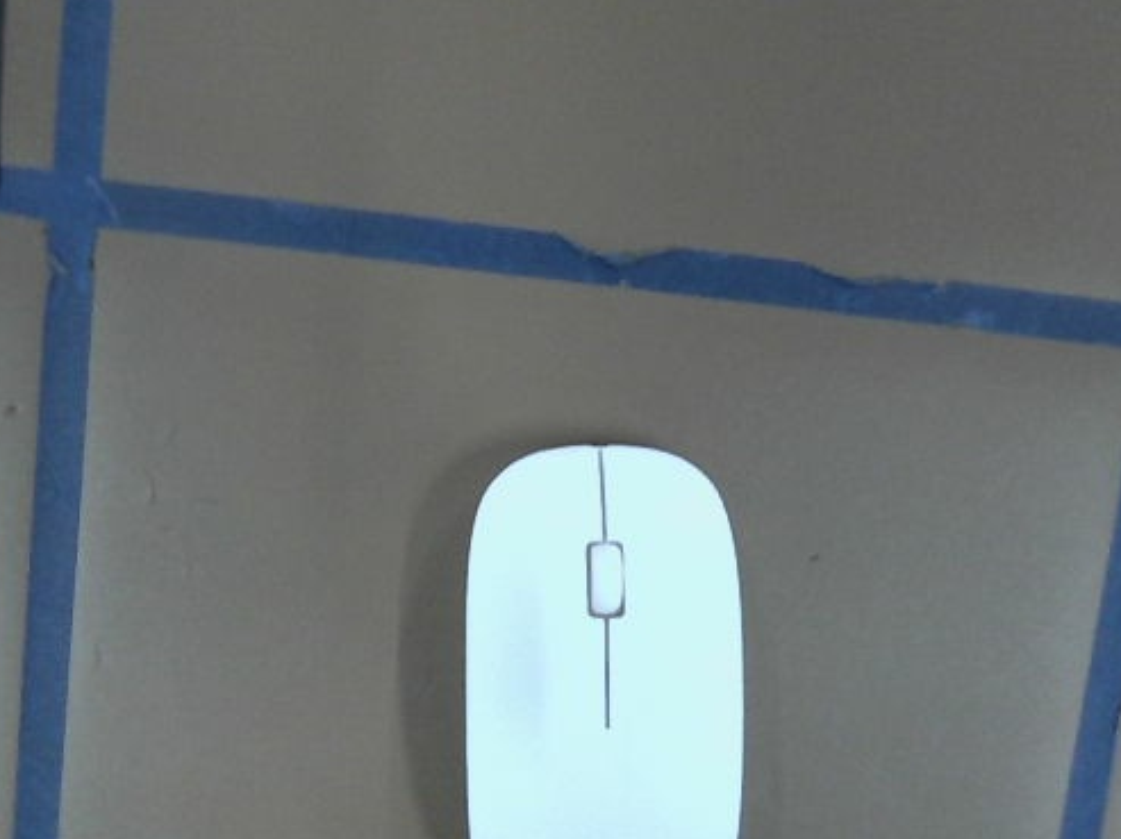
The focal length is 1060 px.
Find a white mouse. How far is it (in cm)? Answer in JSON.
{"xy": [603, 615], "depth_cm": 22.1}
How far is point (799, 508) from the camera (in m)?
0.238
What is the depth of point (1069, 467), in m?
0.240
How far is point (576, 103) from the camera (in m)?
0.226
